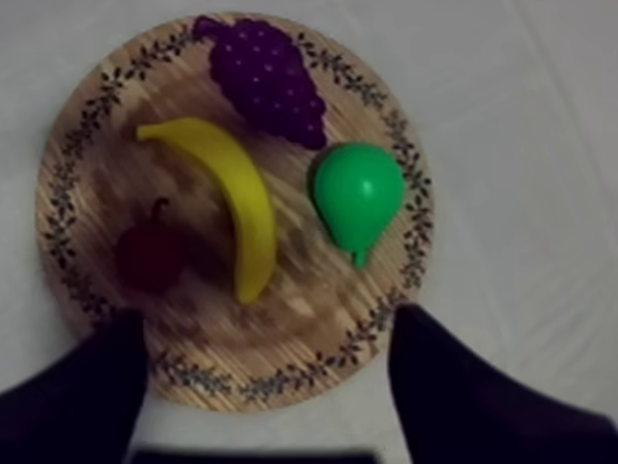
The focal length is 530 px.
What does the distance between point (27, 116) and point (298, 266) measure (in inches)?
9.26

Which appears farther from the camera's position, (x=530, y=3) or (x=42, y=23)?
(x=530, y=3)

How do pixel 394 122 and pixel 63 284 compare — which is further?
pixel 394 122

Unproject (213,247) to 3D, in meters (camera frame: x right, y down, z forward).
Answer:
(-0.070, 0.012, 0.384)

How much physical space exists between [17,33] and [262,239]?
252 mm

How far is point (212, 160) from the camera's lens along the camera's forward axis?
0.357 meters

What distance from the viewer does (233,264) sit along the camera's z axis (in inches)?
15.23

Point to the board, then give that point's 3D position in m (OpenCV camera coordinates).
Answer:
(109, 120), at (-0.145, -0.081, 0.362)

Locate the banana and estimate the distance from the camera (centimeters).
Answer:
[248, 209], 35.8 centimeters

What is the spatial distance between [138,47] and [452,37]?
280 mm

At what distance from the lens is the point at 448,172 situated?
0.447m

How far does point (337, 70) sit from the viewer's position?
412 mm

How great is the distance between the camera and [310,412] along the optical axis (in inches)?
15.70

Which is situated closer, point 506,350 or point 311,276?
point 311,276

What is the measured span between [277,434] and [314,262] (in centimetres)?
13.7

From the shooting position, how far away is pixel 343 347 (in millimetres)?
400

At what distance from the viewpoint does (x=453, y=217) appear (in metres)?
0.447

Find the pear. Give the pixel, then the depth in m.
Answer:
[358,191], 0.362 m

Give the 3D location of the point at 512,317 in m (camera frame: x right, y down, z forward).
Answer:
(0.189, 0.079, 0.462)

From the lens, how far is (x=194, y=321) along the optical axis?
0.375 m

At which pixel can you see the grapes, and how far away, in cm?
[266, 73], 35.0 cm

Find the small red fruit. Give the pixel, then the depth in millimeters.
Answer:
(150,254), 333 millimeters
